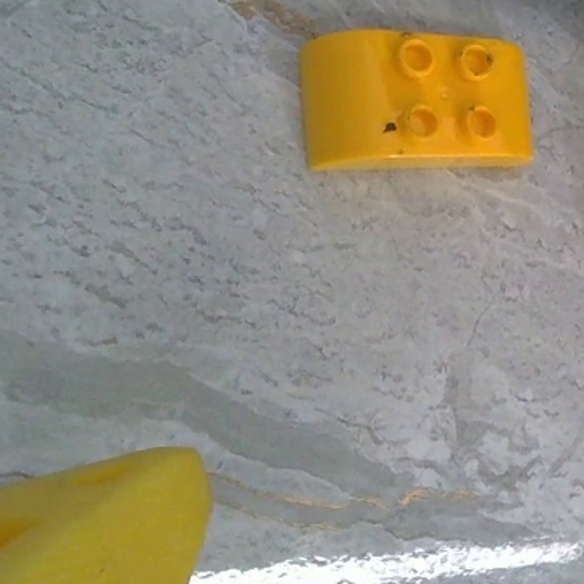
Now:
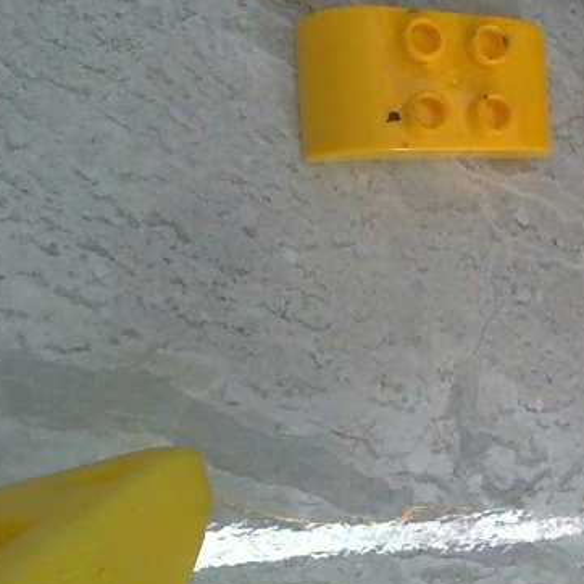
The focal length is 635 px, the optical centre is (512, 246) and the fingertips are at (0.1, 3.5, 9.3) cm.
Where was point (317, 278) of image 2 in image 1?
[322, 276]
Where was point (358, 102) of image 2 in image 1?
[358, 114]
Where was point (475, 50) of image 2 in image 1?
[462, 67]
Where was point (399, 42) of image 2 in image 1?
[393, 61]
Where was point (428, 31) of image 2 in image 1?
[420, 50]
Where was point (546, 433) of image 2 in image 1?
[536, 421]
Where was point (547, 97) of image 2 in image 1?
[529, 110]
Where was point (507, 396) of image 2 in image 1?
[499, 386]
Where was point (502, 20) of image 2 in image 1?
[486, 40]
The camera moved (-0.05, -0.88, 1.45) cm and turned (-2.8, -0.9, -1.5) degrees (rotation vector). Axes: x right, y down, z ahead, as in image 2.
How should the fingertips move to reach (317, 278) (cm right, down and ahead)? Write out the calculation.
In image 1: (322, 276)
Lens distortion: small
Without the rotation = (322, 276) rotated by (2.8, 0.9, 1.5) degrees = (333, 240)
Shift in y = 240 - 278 = -38 px
Pixels from centre = 240 - 246 = -6 px
Depth = (focal length * move down - pixels from centre * move ahead) / shift = (635 * (-0.88) - (-6) * 1.45) / (-38) = (-558.8 - (-8.7)) / (-38) = -550.1 / (-38) = 14.5 cm
Right of the camera = (x - centre x) * depth / focal length = (317 - 512) * 14.5 / 635 = -4.5 cm
Down from the camera = (y - centre y) * depth / focal length = (278 - 246) * 14.5 / 635 = 0.7 cm
From the fingertips = (right, down, depth) - fingertips = (-4.5, 0.7, 14.5) - (0.1, 3.5, 9.3) = (-4.6, -2.8, 5.2) cm
Would the fingertips close on that exact spot? no
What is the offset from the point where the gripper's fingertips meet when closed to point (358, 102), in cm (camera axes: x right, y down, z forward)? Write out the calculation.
In image 1: (358, 114)
Lens distortion: small
Without the rotation = (358, 114) rotated by (2.8, 0.9, 1.5) degrees = (371, 78)
Shift in y = 78 - 102 = -24 px
Pixels from centre = 78 - 246 = -168 px
Depth = (focal length * move down - pixels from centre * move ahead) / shift = (635 * (-0.88) - (-168) * 1.45) / (-24) = (-558.8 - (-243.6)) / (-24) = -315.2 / (-24) = 13.1 cm
Right of the camera = (x - centre x) * depth / focal length = (358 - 512) * 13.1 / 635 = -3.2 cm
Down from the camera = (y - centre y) * depth / focal length = (102 - 246) * 13.1 / 635 = -3.0 cm
From the fingertips = (right, down, depth) - fingertips = (-3.2, -3.0, 13.1) - (0.1, 3.5, 9.3) = (-3.3, -6.5, 3.8) cm
Would the fingertips close on that exact spot? no
